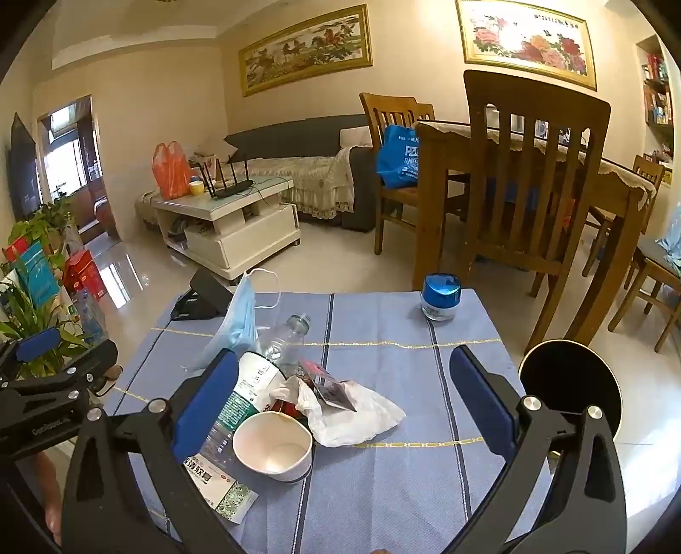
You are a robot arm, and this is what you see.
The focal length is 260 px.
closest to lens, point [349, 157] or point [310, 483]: point [310, 483]
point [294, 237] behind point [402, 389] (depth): 1.35 m
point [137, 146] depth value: 2.10 m
